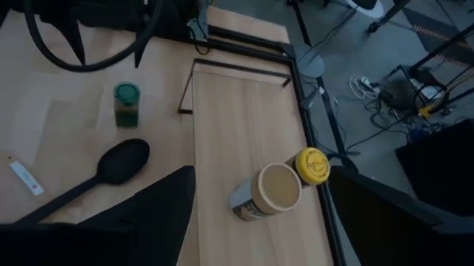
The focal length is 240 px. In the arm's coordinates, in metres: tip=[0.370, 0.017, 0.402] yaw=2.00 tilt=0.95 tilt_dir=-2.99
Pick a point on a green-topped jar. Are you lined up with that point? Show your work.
Green-topped jar: pixel (126, 89)
Where the gripper would land if lowered straight down: (164, 250)
Gap right in the image ≈ -0.117 m
Gap up in the image ≈ 0.246 m
Image right, in the arm's axes = (cos(yaw), sin(yaw)) = (cos(2.00), sin(2.00)) = (-0.416, 0.909)
Image up, in the arm's axes = (-sin(yaw), cos(yaw)) = (-0.909, -0.416)
Move = gap right × image right + gap up × image up = -0.117 × (-0.416, 0.909) + 0.246 × (-0.909, -0.416) = (-0.175, -0.209) m
Target = tip + move = (0.370, 0.017) + (-0.175, -0.209) = (0.195, -0.192) m
Distance to move = √((-0.175)² + (-0.209)²) = 0.273 m
Lined up (within 0.02 m)? 0.273 ≥ 0.02, so no
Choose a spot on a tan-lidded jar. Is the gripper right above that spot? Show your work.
Tan-lidded jar: pixel (265, 196)
Where the gripper would land if lowered straight down: (164, 250)
Gap right in the image ≈ 0.079 m
Gap up in the image ≈ 0.040 m
Image right, in the arm's axes = (cos(yaw), sin(yaw)) = (cos(2.00), sin(2.00)) = (-0.416, 0.909)
Image up, in the arm's axes = (-sin(yaw), cos(yaw)) = (-0.909, -0.416)
Move = gap right × image right + gap up × image up = 0.079 × (-0.416, 0.909) + 0.040 × (-0.909, -0.416) = (-0.069, 0.055) m
Target = tip + move = (0.370, 0.017) + (-0.069, 0.055) = (0.301, 0.072) m
Distance to move = √((-0.069)² + 0.055²) = 0.088 m
Lined up (within 0.02 m)? 0.088 ≥ 0.02, so no
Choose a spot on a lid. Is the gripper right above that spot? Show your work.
Lid: pixel (312, 162)
Where the gripper would land if lowered straight down: (164, 250)
Gap right in the image ≈ 0.151 m
Gap up in the image ≈ 0.092 m
Image right, in the arm's axes = (cos(yaw), sin(yaw)) = (cos(2.00), sin(2.00)) = (-0.416, 0.909)
Image up, in the arm's axes = (-sin(yaw), cos(yaw)) = (-0.909, -0.416)
Move = gap right × image right + gap up × image up = 0.151 × (-0.416, 0.909) + 0.092 × (-0.909, -0.416) = (-0.146, 0.099) m
Target = tip + move = (0.370, 0.017) + (-0.146, 0.099) = (0.224, 0.116) m
Distance to move = √((-0.146)² + 0.099²) = 0.176 m
Lined up (within 0.02 m)? 0.176 ≥ 0.02, so no
